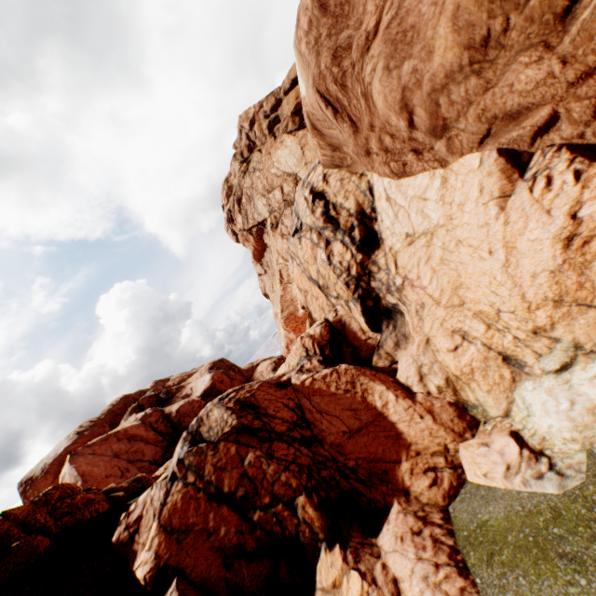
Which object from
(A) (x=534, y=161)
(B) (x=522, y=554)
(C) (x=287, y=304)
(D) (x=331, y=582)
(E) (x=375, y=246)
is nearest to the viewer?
(B) (x=522, y=554)

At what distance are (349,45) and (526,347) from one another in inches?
415

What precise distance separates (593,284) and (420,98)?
644 cm

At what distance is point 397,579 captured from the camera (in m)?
5.37

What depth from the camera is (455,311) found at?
8.62 m

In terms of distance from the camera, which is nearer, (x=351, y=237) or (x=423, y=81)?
(x=423, y=81)

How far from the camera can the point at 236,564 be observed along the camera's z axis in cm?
720

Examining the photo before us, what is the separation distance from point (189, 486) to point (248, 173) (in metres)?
30.6

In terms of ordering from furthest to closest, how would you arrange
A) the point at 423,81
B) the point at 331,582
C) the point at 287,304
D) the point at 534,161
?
the point at 287,304
the point at 423,81
the point at 534,161
the point at 331,582

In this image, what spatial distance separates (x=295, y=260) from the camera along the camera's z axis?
17.9m

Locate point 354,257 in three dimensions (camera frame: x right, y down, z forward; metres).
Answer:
(2.43, -1.75, 12.87)

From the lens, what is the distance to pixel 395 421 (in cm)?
865

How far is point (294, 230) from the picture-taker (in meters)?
17.5

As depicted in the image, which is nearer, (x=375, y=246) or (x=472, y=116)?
(x=472, y=116)

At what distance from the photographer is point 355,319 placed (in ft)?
44.3

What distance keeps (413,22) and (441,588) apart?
40.1ft

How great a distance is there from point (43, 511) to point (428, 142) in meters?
17.5

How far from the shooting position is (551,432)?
5801 mm

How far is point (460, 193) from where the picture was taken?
8.84 metres

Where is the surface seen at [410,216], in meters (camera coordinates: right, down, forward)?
(4.12, -2.99, 10.93)

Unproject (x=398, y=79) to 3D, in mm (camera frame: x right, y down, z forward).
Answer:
(2916, -6361, 8680)

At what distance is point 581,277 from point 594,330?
103 centimetres
